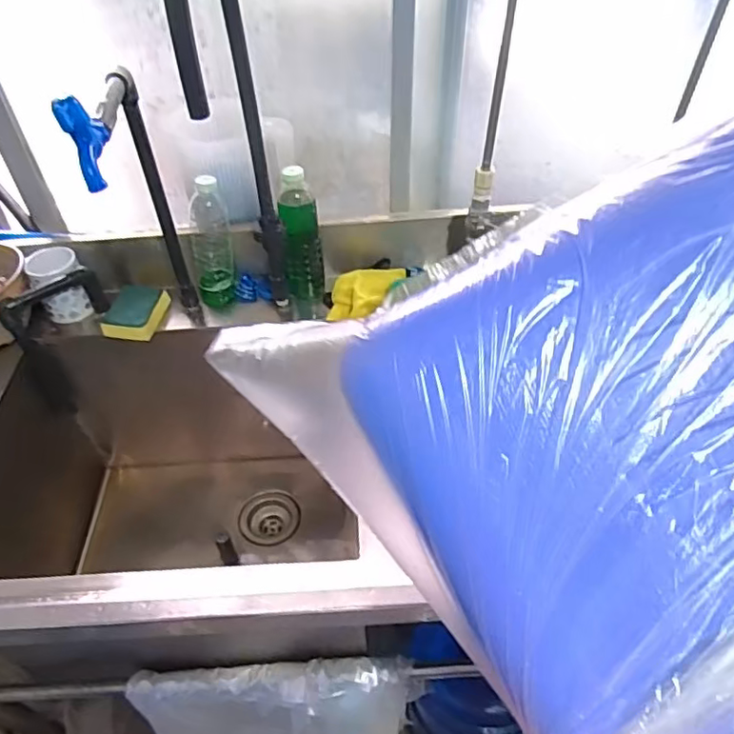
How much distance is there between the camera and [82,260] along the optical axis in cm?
96.3

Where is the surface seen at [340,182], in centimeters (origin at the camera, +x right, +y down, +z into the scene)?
(-5.0, -32.4, 105.4)

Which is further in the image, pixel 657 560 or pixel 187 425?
pixel 187 425

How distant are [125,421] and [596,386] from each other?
3.650 ft

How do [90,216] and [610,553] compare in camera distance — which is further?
[90,216]

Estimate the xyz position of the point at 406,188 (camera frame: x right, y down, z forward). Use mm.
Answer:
(66, -307, 1036)

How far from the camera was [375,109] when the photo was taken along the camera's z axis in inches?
38.58

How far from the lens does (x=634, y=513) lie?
255mm

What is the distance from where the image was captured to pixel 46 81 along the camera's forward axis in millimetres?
975

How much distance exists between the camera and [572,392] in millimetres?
257

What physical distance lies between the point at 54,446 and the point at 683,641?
100.1 centimetres

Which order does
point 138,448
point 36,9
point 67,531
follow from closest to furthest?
point 36,9
point 67,531
point 138,448

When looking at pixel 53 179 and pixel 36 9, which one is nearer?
pixel 36 9

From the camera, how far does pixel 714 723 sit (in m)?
0.237

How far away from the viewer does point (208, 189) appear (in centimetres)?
88.0

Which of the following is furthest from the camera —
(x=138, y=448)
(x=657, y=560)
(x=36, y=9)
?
(x=138, y=448)

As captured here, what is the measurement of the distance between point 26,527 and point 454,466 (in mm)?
929

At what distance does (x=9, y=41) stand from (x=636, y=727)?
3.772 feet

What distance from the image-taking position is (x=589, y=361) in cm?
25.6

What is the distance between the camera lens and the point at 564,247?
10.59 inches

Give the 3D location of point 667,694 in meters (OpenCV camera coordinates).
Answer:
(0.132, 0.145, 0.248)

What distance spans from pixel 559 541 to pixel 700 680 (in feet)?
0.266

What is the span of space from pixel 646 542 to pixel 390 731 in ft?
2.845
